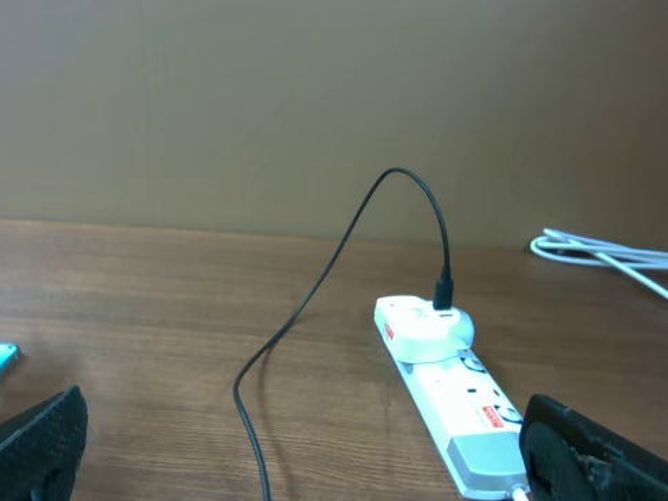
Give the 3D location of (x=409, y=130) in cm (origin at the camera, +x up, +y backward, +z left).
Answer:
(15.3, -58.1, -9.5)

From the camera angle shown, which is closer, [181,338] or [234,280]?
[181,338]

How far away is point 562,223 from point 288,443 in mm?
509

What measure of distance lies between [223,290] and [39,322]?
177 mm

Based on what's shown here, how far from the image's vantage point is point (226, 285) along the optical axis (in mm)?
496

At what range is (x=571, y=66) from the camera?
1.811 feet

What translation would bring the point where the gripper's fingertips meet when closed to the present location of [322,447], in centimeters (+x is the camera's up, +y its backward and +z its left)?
(-10.1, -21.5, 0.2)

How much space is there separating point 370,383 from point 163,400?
6.45 inches

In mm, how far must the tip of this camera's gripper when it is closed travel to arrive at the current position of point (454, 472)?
244

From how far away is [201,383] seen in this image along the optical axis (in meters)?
0.354

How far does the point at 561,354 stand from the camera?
438 millimetres

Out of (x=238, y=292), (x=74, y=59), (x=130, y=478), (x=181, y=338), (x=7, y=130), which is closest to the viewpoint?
(x=130, y=478)

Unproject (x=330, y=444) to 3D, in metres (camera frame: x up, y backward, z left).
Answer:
(-0.135, -0.313, 0.003)

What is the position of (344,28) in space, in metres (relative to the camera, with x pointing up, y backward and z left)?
(0.260, -0.527, -0.011)

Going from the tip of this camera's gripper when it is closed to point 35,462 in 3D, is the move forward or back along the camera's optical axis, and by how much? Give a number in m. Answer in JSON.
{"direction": "back", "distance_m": 0.021}

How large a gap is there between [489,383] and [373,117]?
13.95 inches

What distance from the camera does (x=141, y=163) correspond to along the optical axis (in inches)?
23.18

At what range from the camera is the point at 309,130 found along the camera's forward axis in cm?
57.7

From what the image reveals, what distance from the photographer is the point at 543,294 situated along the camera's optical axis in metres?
0.540

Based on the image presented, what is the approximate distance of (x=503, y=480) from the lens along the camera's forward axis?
0.916ft

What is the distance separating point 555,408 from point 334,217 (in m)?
0.549

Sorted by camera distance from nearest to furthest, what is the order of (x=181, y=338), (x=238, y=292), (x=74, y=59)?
(x=181, y=338) < (x=238, y=292) < (x=74, y=59)

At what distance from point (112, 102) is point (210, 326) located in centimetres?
33.5

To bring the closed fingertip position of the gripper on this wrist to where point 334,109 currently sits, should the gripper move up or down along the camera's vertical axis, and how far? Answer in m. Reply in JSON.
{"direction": "up", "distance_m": 0.212}

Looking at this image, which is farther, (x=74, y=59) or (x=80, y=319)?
(x=74, y=59)

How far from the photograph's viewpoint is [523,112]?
574 mm

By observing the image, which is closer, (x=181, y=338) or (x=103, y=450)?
(x=103, y=450)
